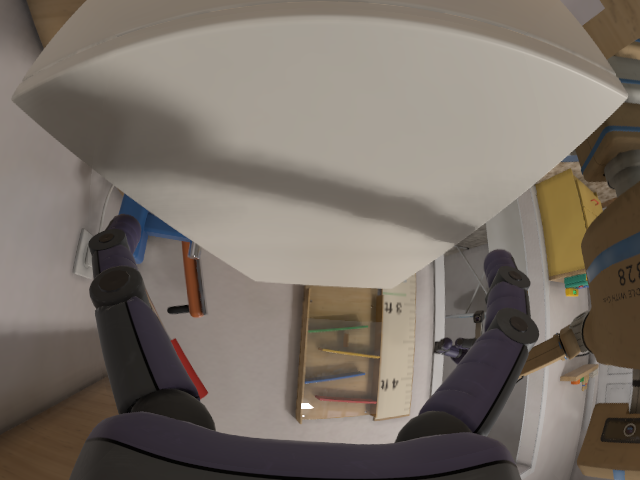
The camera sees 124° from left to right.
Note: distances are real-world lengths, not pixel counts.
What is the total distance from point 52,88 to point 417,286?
1248mm

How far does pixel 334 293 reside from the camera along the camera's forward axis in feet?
3.380

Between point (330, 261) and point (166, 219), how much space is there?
0.099m

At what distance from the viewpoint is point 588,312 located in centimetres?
49.2

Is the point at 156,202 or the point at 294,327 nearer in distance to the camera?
the point at 156,202

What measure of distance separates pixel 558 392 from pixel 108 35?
251.3 cm

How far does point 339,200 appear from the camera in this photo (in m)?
0.094

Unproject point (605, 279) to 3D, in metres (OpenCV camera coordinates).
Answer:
(0.548, 0.076, 0.375)

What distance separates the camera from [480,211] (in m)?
0.093

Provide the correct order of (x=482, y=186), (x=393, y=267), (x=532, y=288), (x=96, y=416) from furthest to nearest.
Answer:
(x=532, y=288) → (x=96, y=416) → (x=393, y=267) → (x=482, y=186)

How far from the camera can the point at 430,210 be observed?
96 millimetres

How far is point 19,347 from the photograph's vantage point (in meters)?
0.225

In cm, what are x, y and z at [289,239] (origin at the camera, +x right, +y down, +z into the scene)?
(-1.5, 0.0, 14.1)

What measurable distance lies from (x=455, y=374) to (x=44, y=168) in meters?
0.473

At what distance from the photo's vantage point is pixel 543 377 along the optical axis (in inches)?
54.48

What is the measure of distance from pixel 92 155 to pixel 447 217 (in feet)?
0.396

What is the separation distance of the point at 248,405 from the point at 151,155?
96.9 centimetres

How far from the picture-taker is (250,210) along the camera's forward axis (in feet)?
0.352

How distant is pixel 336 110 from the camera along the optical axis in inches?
2.10

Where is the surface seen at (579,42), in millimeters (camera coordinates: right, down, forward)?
(53, -40, 34)

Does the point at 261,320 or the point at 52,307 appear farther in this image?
the point at 261,320

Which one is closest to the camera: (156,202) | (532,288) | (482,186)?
(482,186)

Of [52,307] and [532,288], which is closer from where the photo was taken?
[52,307]
